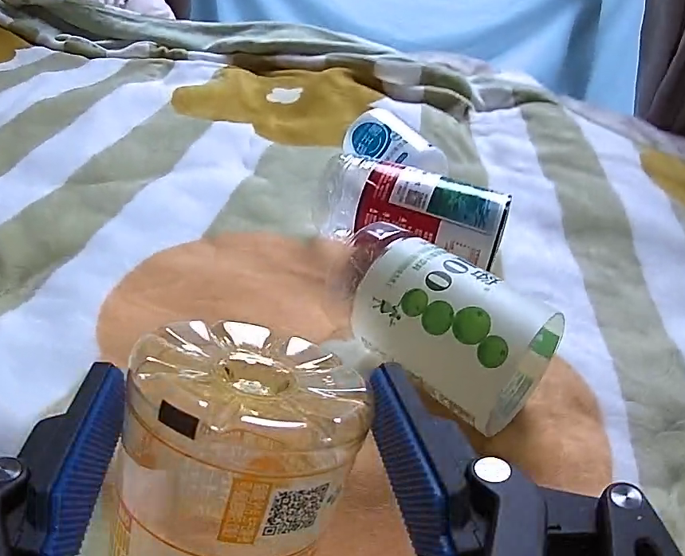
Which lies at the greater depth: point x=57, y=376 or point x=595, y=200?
Point x=595, y=200, by depth.
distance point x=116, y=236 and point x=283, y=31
Close to 0.498 m.
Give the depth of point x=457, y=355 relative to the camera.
That's 0.193 m.
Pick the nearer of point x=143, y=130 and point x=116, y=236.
It looks like point x=116, y=236 is nearer.
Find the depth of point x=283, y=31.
I'd estimate 0.657 m.
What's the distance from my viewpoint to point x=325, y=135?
Depth: 0.475 m.
